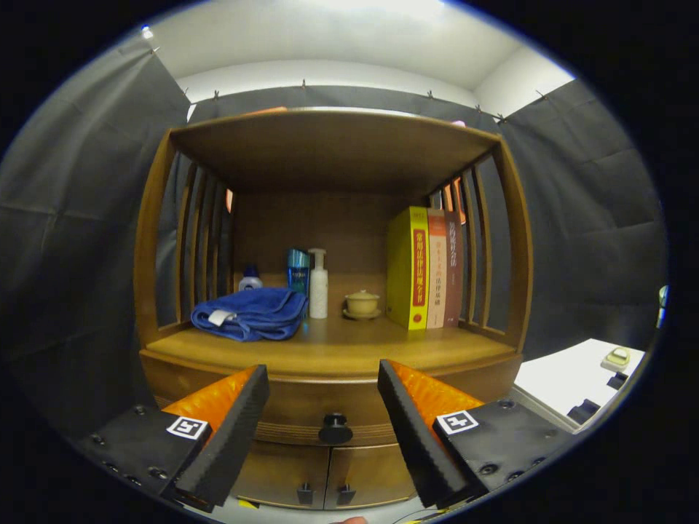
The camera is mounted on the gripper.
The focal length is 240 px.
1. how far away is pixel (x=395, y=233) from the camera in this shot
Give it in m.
about 0.584 m
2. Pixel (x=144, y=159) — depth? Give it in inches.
about 26.8 in
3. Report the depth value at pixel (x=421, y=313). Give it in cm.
about 46.6 cm
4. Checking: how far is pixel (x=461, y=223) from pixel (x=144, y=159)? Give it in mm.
about 1273 mm
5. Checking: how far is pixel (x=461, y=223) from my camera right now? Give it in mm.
about 516 mm
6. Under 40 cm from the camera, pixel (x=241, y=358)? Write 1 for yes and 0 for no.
1
